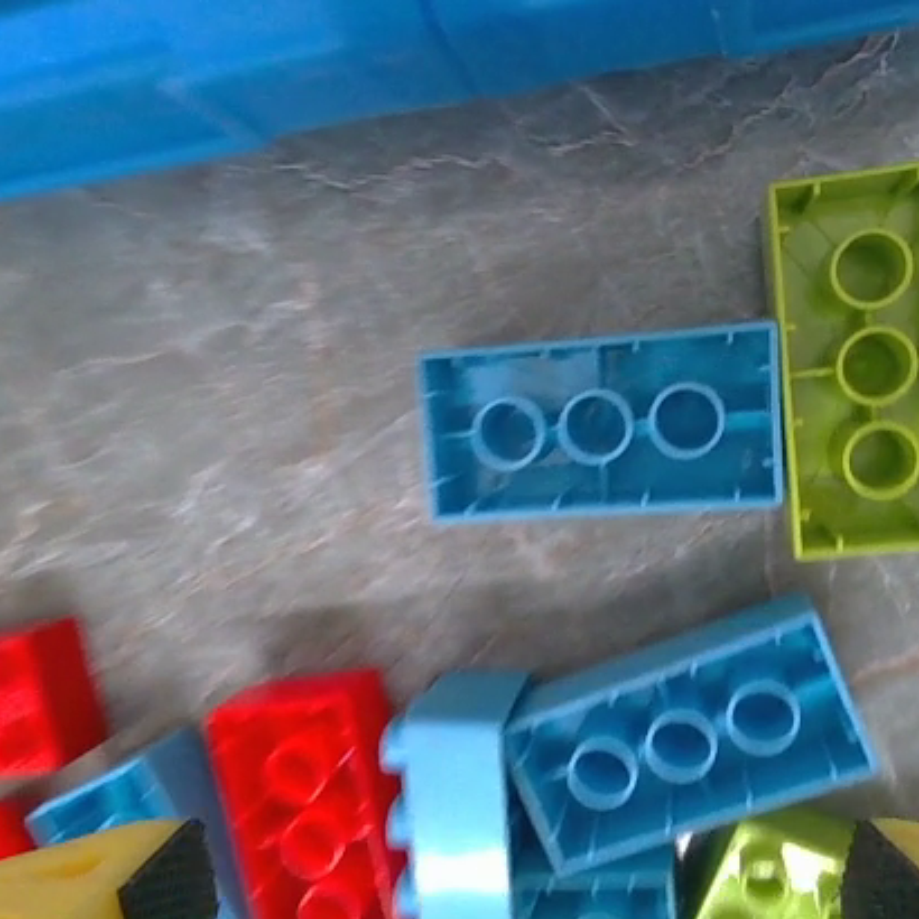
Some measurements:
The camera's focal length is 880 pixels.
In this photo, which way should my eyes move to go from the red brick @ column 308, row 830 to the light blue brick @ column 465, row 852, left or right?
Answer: right
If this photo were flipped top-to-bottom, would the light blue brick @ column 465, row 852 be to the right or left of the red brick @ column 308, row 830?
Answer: right
